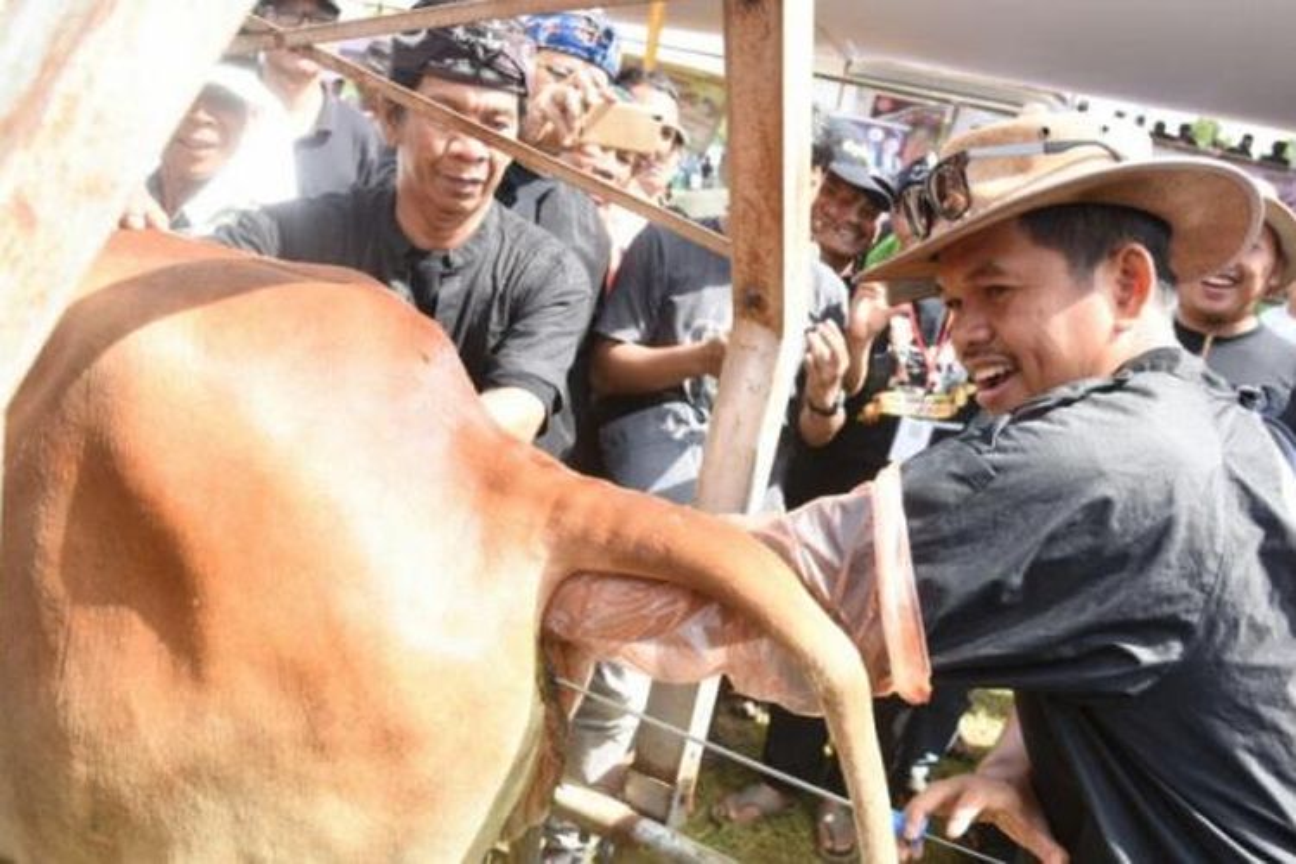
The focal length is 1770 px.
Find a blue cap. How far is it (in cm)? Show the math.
Location: (579, 37)
Endpoints: (527, 19), (619, 52)
Apparent span = √((619 − 527)² + (52 − 19)²) = 98 px
True span ≈ 18.6 cm
Distance from the camera = focal length × true span / apparent span = 1770 × 18.6 / 98 = 335.9 cm
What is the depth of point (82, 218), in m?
1.523
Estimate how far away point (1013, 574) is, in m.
1.882
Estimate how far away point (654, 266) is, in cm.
303.1
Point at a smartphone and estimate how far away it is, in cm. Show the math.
Location: (622, 127)
Endpoints: (586, 121), (660, 132)
Apparent span = √((660 − 586)² + (132 − 121)²) = 75 px
True span ≈ 13.3 cm
Distance from the camera = focal length × true span / apparent span = 1770 × 13.3 / 75 = 313.9 cm
